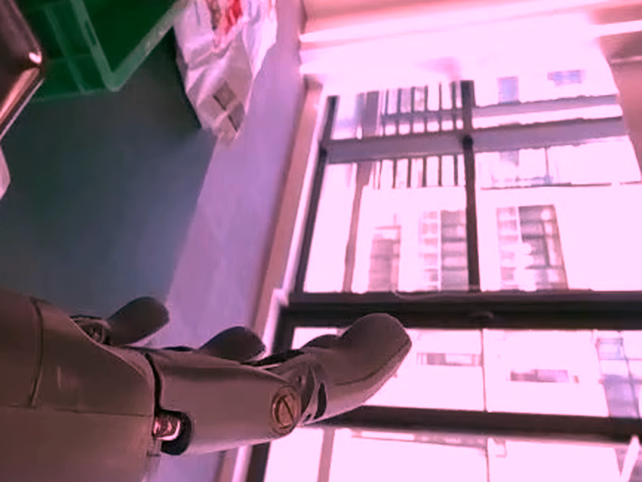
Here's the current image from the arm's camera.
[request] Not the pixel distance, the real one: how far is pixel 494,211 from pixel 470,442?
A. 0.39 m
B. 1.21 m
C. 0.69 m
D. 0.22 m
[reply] B
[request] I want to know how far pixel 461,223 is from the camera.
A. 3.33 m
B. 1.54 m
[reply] A
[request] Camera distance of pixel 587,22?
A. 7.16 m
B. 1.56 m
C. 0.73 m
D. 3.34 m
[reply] D
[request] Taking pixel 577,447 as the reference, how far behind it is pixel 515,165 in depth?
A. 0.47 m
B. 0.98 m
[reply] B
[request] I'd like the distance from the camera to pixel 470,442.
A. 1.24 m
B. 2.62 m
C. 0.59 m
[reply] B
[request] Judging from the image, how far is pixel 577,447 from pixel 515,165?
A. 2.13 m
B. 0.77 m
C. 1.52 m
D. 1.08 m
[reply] C
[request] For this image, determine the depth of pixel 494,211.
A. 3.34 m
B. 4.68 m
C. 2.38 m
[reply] A
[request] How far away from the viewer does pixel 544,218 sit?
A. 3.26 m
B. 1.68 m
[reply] A
